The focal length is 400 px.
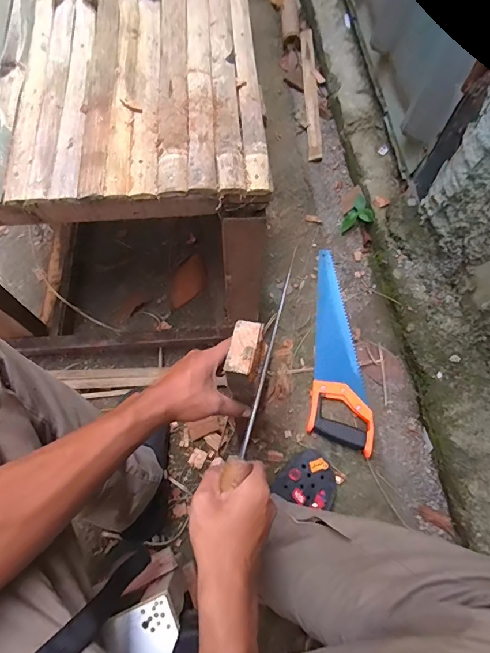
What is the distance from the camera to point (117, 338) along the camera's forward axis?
28.26 inches

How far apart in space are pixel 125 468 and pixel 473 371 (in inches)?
24.03

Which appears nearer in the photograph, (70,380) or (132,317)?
(70,380)

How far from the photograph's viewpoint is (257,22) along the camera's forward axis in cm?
118.8

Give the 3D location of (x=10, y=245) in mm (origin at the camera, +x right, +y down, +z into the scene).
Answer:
(-519, -179, 889)

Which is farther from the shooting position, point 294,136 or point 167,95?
point 294,136

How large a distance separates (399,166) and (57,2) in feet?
2.280

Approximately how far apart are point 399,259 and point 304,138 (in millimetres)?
430

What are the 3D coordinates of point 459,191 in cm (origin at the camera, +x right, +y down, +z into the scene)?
(38.0, -23.9, 71.1)

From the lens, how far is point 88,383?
763 millimetres

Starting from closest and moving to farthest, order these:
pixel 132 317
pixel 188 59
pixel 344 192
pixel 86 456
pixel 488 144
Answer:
pixel 86 456 < pixel 188 59 < pixel 488 144 < pixel 132 317 < pixel 344 192

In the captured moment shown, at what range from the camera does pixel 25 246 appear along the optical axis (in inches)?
34.92

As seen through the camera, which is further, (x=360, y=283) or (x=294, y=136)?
(x=294, y=136)

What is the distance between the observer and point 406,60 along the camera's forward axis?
2.715 feet

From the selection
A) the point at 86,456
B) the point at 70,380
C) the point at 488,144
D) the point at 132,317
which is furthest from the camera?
the point at 132,317

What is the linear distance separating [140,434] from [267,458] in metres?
0.386

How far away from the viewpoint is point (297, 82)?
111.6cm

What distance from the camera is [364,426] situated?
0.755 meters

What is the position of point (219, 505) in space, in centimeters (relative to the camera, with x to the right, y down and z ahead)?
(-2.3, 16.1, 36.1)

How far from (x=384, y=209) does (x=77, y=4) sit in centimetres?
65.6

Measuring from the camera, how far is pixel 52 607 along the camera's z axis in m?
0.332

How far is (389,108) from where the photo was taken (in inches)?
36.04

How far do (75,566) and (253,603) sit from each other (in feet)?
0.563
